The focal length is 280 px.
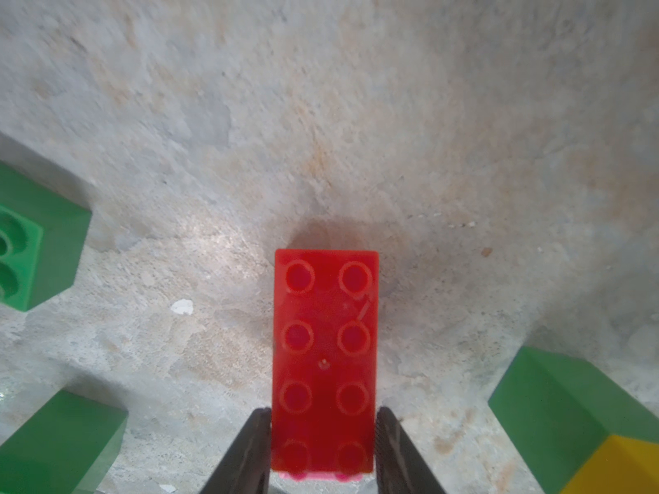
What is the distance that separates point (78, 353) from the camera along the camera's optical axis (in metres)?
0.117

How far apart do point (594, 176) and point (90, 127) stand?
167mm

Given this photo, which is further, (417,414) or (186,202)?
(417,414)

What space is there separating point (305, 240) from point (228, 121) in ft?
0.145

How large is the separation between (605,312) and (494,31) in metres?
0.108

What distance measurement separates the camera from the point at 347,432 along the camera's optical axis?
8.3 centimetres

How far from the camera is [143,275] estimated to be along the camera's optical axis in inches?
4.16

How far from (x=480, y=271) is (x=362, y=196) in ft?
0.176

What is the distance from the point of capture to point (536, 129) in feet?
0.303

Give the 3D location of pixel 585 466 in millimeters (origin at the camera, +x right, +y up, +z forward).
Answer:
(80, -64, 87)

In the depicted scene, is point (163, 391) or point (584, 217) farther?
point (163, 391)

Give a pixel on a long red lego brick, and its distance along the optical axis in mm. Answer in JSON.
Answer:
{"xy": [324, 342], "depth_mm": 84}

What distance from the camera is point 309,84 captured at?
87 millimetres

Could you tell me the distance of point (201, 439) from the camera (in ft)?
0.439

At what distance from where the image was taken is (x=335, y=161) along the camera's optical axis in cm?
9.4

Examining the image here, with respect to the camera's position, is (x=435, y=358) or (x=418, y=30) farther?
(x=435, y=358)

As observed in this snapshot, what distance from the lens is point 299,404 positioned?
0.083 m

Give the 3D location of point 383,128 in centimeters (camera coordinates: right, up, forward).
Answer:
(1.7, 3.5, 9.1)
